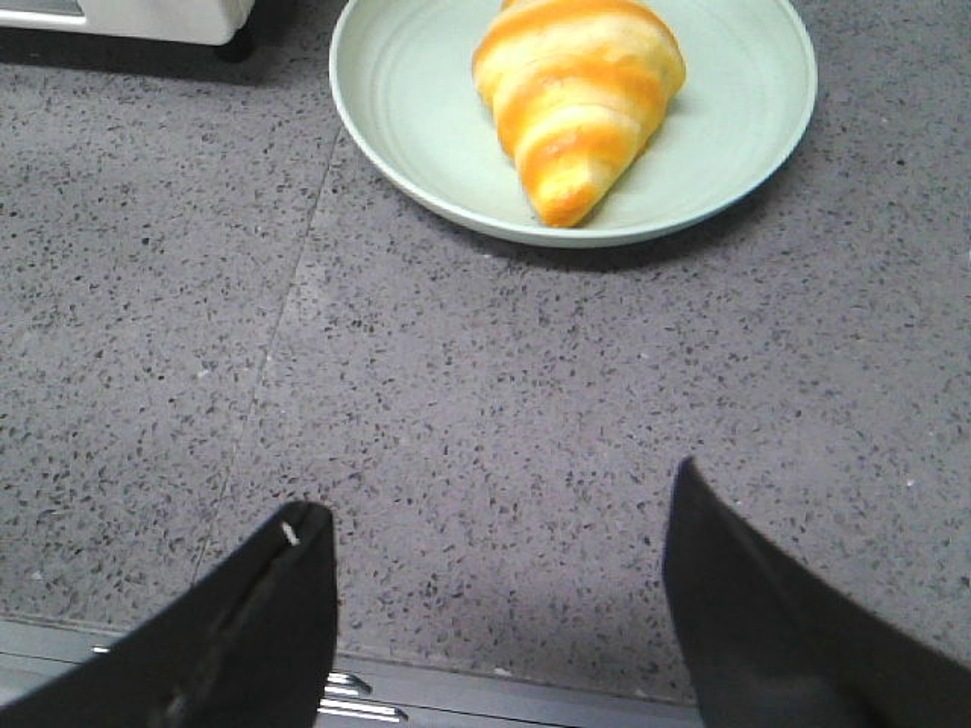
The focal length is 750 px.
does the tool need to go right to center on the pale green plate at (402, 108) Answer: no
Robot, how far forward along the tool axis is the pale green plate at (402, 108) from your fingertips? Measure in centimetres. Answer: 24 centimetres
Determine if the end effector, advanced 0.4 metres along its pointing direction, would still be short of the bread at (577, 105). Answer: no
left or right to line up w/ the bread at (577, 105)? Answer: right
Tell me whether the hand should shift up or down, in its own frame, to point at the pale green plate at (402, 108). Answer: up
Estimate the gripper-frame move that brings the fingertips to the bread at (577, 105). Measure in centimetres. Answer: right: 3 centimetres; up: 6 centimetres; forward: 19 centimetres
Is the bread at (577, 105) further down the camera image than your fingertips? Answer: no
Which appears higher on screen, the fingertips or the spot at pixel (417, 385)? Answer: the spot at pixel (417, 385)
